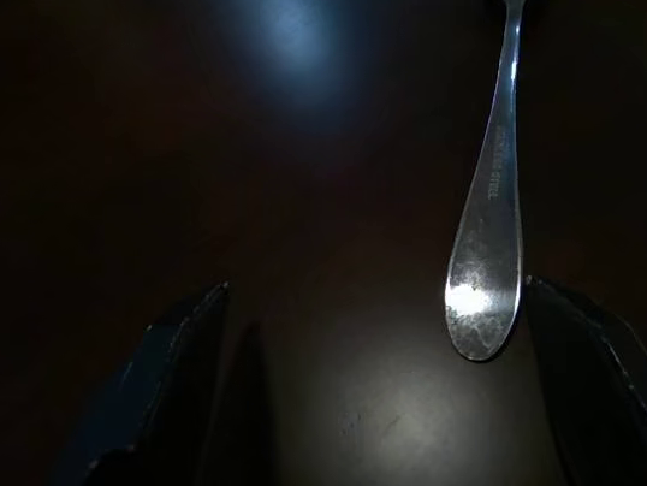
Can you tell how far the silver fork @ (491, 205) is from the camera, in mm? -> 119 mm
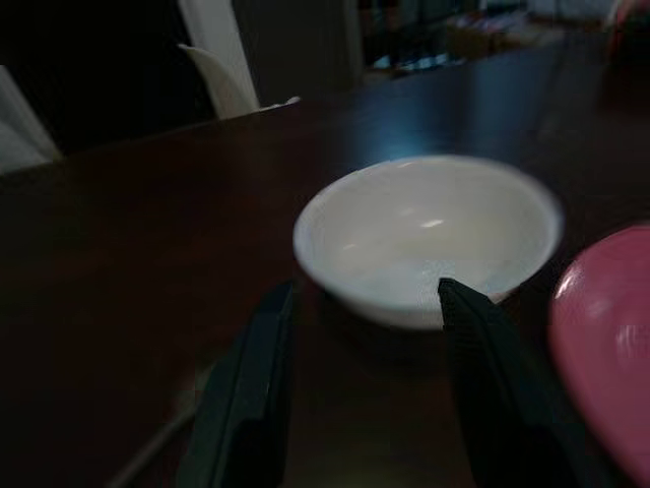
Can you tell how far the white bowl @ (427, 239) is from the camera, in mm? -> 281 mm
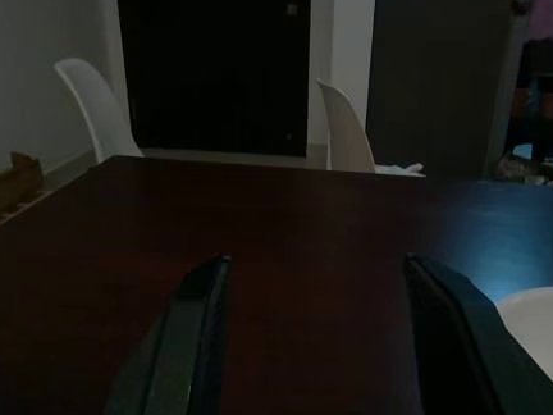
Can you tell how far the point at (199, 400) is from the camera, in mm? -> 71 mm
